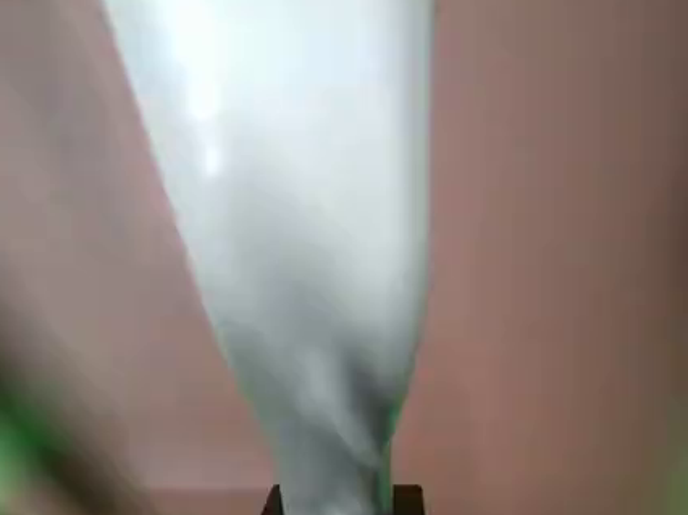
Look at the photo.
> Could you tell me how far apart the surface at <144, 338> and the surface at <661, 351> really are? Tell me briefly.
The surface at <144, 338> and the surface at <661, 351> are 36.0 centimetres apart.
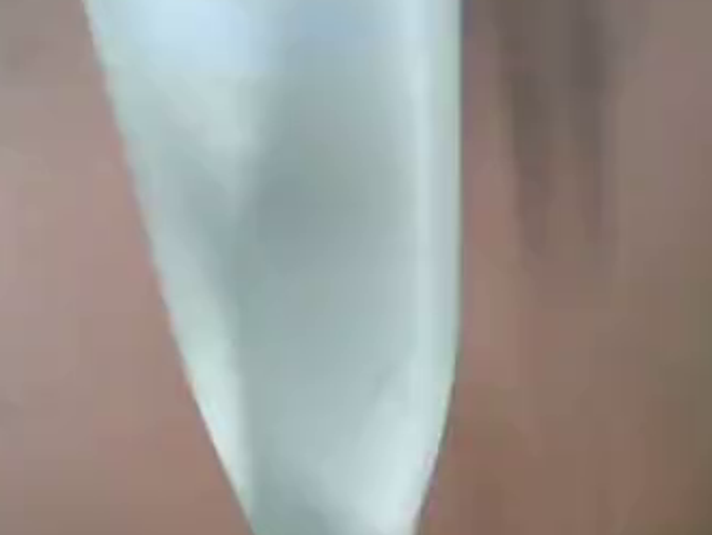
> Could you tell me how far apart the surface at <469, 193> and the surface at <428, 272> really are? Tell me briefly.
The surface at <469, 193> and the surface at <428, 272> are 14.7 centimetres apart.
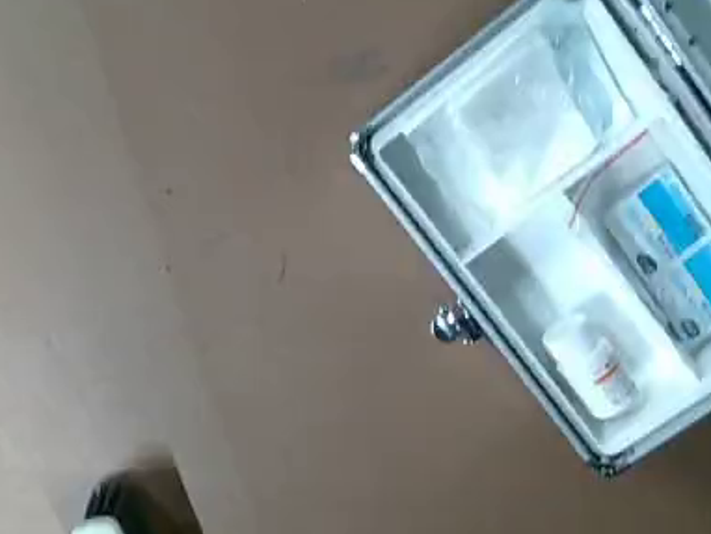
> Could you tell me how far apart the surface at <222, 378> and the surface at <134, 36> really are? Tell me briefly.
The surface at <222, 378> and the surface at <134, 36> are 25.3 centimetres apart.
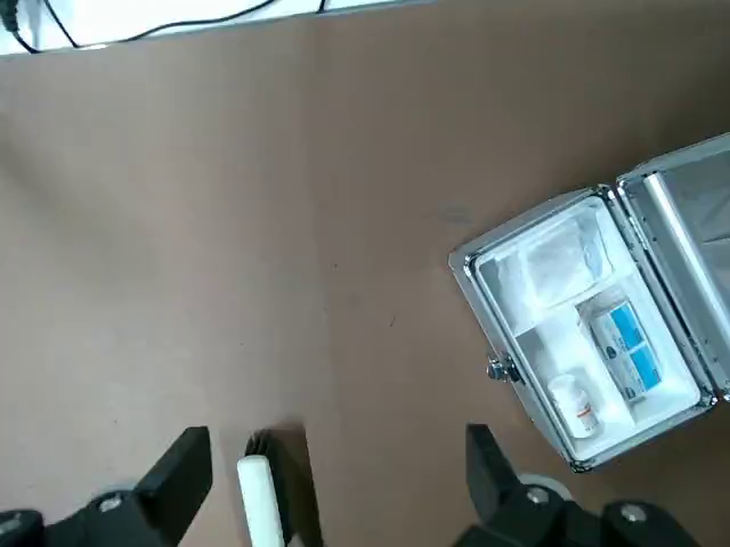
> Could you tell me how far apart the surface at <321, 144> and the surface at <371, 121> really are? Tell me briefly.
The surface at <321, 144> and the surface at <371, 121> are 6.7 centimetres apart.
